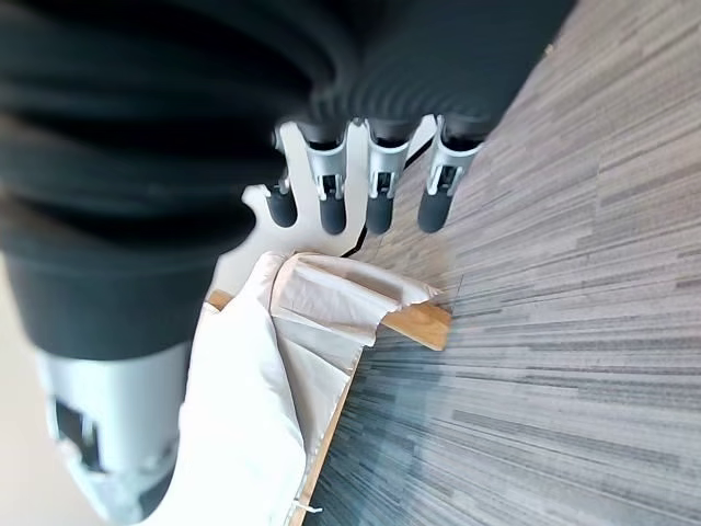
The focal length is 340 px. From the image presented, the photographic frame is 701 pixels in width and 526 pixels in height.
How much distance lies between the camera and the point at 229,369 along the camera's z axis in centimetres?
87.6

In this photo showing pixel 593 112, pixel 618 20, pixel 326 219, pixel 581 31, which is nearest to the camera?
pixel 326 219

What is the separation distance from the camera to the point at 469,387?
90.4cm

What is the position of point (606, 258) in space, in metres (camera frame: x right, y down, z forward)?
(0.585, -0.047, 0.745)

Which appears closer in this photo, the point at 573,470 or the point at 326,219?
the point at 326,219

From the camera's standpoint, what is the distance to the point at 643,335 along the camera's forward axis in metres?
0.617

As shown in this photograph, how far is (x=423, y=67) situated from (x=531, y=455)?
824 mm

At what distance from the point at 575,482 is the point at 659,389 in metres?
0.211

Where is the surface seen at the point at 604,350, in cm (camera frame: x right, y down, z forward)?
(51.6, 13.5, 66.3)

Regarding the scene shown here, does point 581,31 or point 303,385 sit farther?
point 581,31

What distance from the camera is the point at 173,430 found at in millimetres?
90

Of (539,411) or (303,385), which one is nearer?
(539,411)

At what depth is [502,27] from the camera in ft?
0.198

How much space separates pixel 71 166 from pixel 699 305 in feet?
2.692

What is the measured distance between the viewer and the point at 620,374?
2.032 ft

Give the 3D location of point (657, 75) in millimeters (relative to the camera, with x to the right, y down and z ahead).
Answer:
(791, -500, 830)

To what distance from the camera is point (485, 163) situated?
132.8 cm

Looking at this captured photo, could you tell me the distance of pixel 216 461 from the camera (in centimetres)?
84.0

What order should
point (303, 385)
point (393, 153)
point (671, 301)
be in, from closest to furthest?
point (393, 153) < point (671, 301) < point (303, 385)

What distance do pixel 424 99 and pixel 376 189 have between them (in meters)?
0.092

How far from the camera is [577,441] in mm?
631

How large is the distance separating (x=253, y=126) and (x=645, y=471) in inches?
29.47

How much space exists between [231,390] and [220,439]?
0.118 metres
